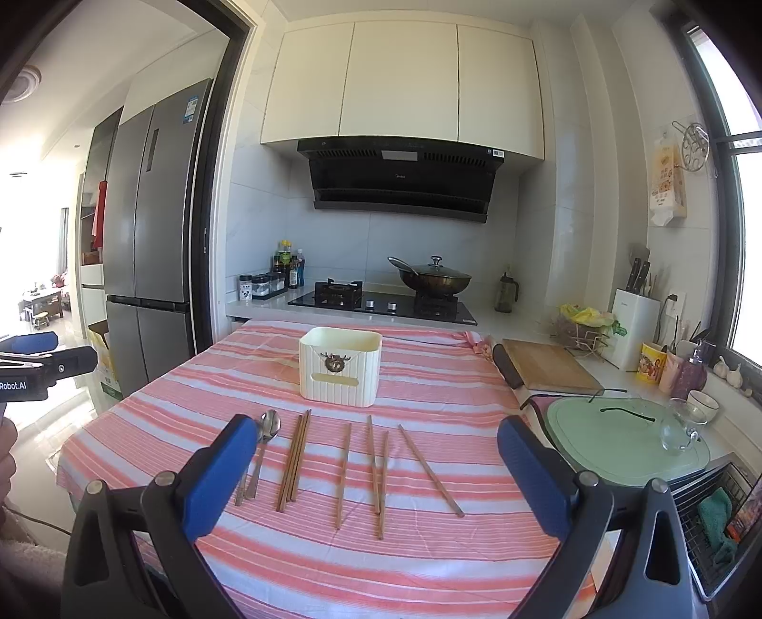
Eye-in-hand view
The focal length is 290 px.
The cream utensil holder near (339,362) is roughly one hundred sixty millimetres across.
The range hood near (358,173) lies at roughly one thousand two hundred fifty-nine millimetres from the camera.
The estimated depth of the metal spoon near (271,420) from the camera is four hundred seventy-nine millimetres.
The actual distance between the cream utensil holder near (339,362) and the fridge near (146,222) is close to one thousand two hundred forty-seven millimetres.
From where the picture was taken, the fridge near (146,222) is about one thousand two millimetres away.
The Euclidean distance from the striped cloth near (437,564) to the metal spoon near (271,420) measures three hundred sixty-one millimetres.
